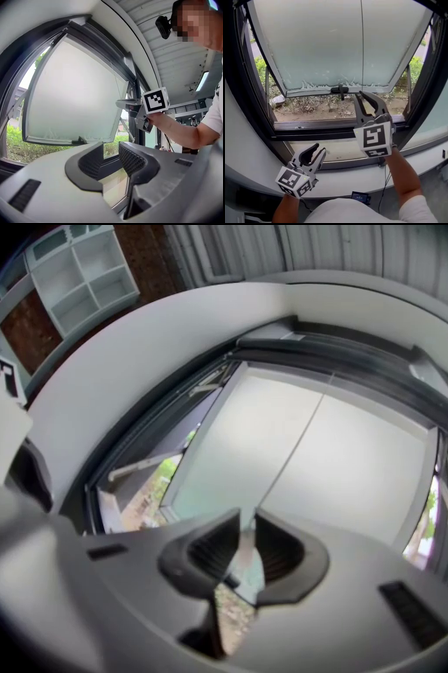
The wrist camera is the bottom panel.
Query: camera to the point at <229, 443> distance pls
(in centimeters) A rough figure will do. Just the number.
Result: 50
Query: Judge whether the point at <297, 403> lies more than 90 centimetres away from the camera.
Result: No.
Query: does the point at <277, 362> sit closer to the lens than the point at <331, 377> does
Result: No.
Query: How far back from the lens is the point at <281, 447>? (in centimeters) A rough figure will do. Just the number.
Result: 39
